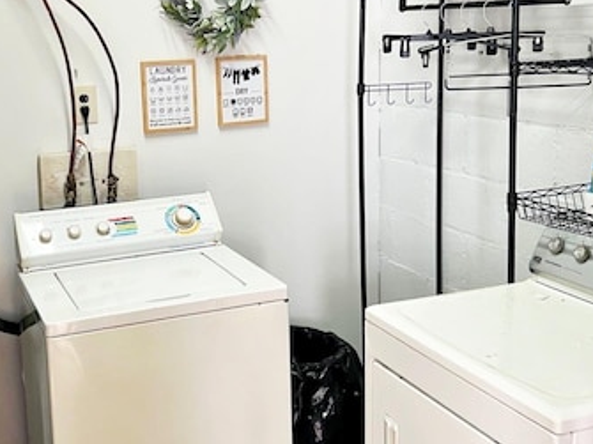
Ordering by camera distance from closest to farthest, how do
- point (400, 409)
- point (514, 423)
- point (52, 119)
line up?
point (514, 423) → point (400, 409) → point (52, 119)

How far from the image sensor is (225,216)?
2.75 metres

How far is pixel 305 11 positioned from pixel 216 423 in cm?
137

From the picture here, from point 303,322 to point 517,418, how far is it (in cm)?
154

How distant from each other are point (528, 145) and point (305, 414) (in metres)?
0.97

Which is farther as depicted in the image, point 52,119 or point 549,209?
point 52,119

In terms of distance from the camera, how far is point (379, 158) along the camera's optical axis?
9.70 feet

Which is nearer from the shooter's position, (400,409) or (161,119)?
(400,409)

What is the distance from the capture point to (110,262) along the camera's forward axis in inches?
92.5

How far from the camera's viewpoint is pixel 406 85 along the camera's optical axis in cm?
276

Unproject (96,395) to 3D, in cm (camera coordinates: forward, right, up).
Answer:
(195, -46, -40)

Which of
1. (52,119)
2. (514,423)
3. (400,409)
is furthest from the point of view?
(52,119)

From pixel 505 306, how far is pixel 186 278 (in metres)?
0.79

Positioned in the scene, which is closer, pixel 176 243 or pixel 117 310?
pixel 117 310

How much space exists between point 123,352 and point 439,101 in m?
1.19

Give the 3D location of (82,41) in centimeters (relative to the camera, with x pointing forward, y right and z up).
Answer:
(244, -63, 53)

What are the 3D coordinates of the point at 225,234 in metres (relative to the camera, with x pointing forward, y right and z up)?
(2.77, -0.23, -0.04)

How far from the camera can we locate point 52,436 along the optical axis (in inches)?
76.7

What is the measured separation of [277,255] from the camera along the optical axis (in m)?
2.86

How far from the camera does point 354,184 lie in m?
2.96

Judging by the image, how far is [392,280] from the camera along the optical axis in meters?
2.96

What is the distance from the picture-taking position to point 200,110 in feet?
8.68

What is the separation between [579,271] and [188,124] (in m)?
1.27
